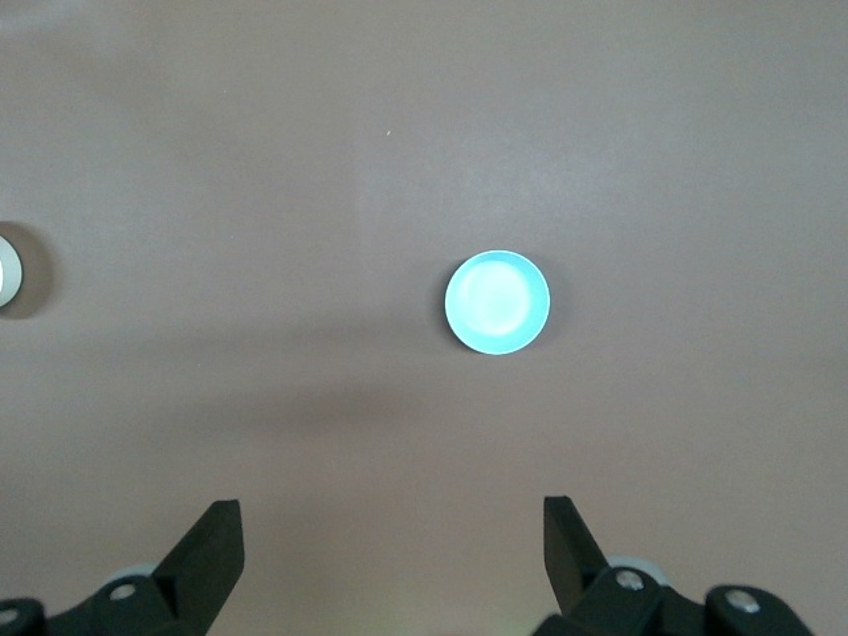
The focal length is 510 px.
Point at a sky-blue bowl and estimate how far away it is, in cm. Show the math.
Pixel: (497, 301)
Opposite edges: (444, 302), (550, 302)
Apparent size = 550 - 444 = 106 px
Physical size ≈ 12.6 cm
Distance from the camera = focal length · physical size / apparent size = 510 · 12.6 / 106 = 60.6 cm
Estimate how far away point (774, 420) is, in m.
0.65
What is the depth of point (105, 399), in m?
0.65
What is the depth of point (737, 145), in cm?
60.3
